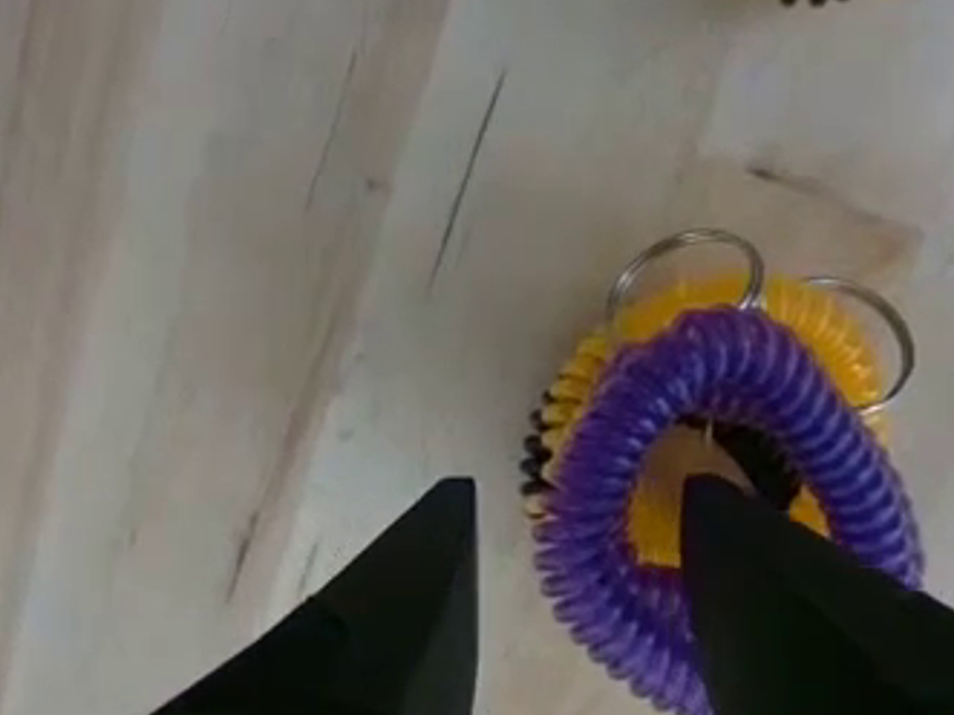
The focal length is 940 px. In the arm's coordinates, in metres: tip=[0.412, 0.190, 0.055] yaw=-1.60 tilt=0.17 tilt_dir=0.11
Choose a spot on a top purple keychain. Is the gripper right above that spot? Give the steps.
Top purple keychain: pixel (589, 494)
Going straight down, the gripper lands at: (593, 499)
Gap right in the picture ≈ 0.000 m
Gap up in the picture ≈ 0.000 m
Picture right, in the arm's axes = (cos(yaw), sin(yaw)) = (cos(-1.60), sin(-1.60)) = (-0.029, -1.000)
Picture up, in the arm's axes = (-sin(yaw), cos(yaw)) = (1.000, -0.029)
Move = gap right × picture right + gap up × picture up = 0.000 × (-0.029, -1.000) + 0.000 × (1.000, -0.029) = (0.000, 0.000) m
Goal = tip + move = (0.412, 0.190) + (0.000, 0.000) = (0.412, 0.190) m
Length of the move = √(0.000² + 0.000²) = 0.000 m
Lined up (within 0.02 m)? 0.000 < 0.02, so yes
